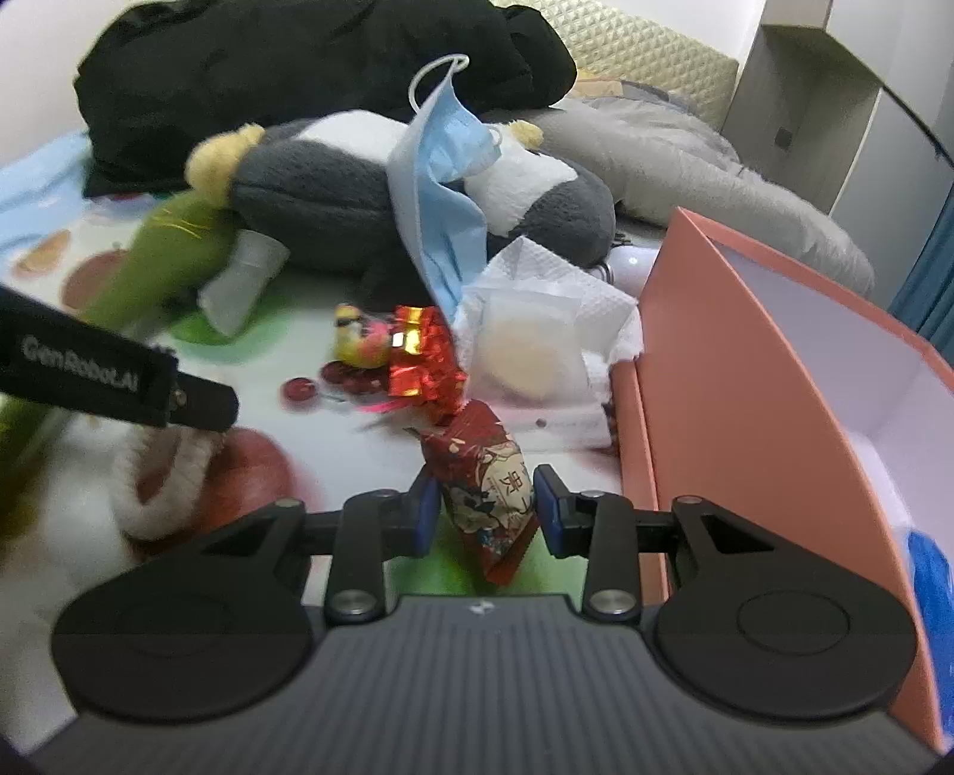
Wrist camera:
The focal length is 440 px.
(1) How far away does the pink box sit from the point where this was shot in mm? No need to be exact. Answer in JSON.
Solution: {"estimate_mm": 117}
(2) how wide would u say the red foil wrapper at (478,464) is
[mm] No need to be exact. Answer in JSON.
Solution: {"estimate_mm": 27}
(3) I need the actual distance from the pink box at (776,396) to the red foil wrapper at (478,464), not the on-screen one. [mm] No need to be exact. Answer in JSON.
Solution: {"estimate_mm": 96}
